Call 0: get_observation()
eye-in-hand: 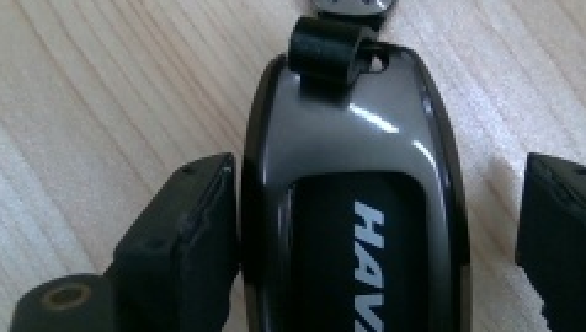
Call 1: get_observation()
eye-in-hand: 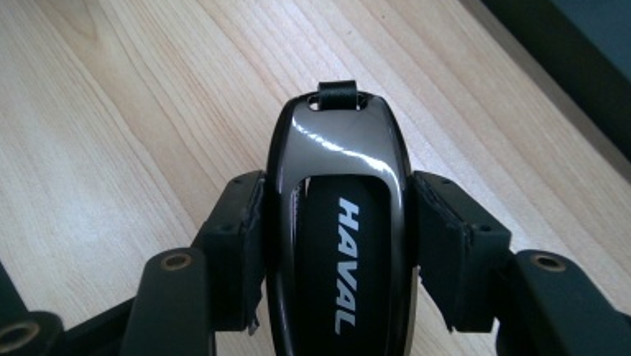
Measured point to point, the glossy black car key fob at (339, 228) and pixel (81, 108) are 6.5 in apart.
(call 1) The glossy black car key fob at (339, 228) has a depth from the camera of 3.3 in.
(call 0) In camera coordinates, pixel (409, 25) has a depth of 4.4 in.
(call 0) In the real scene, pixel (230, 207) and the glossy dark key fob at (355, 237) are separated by 0.8 in, point to point.
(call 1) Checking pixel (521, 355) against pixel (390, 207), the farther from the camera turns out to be pixel (390, 207).
